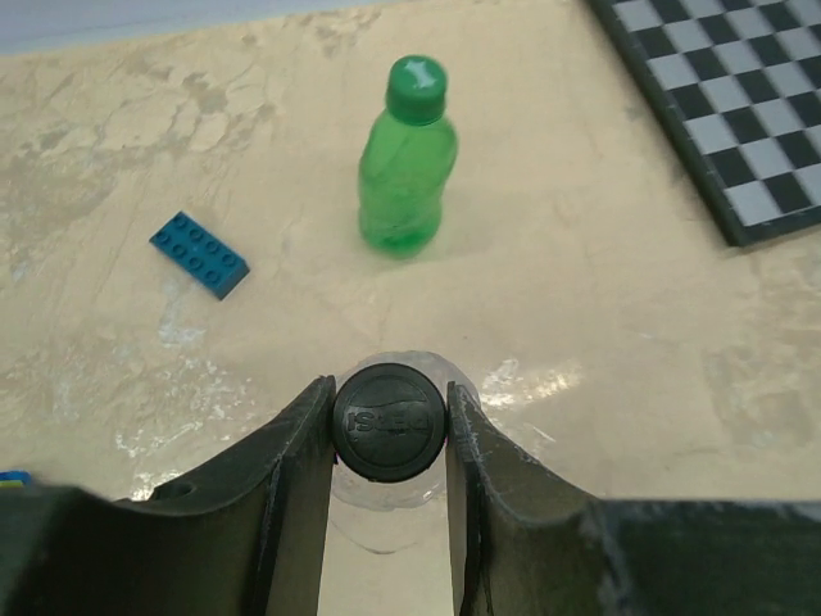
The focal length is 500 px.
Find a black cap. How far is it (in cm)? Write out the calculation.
Pixel: (389, 424)
Edge pixels: (388, 363), (388, 481)
Size in pixels = 481 - 363 = 118 px
Physical size ≈ 3.0 cm
Depth = focal length * physical size / size in pixels = 500 * 3.0 / 118 = 12.7 cm
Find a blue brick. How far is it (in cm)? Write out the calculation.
Pixel: (214, 266)
Edge pixels: (165, 225), (237, 283)
Size in pixels = sqrt((237 - 165)^2 + (283 - 225)^2) = 92 px
Physical size ≈ 6.6 cm
Depth = focal length * physical size / size in pixels = 500 * 6.6 / 92 = 35.9 cm
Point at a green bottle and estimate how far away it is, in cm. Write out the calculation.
Pixel: (408, 157)
Edge pixels: (365, 145), (452, 166)
Size in pixels = sqrt((452 - 365)^2 + (166 - 145)^2) = 89 px
Physical size ≈ 5.3 cm
Depth = focal length * physical size / size in pixels = 500 * 5.3 / 89 = 29.8 cm
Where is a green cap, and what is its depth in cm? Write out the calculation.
Pixel: (417, 82)
Edge pixels: (413, 123), (420, 56)
Size in pixels = sqrt((420 - 413)^2 + (123 - 56)^2) = 67 px
Physical size ≈ 3.2 cm
Depth = focal length * physical size / size in pixels = 500 * 3.2 / 67 = 23.9 cm
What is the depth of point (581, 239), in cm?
40.6
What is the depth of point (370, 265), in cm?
38.3
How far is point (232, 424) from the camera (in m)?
0.335
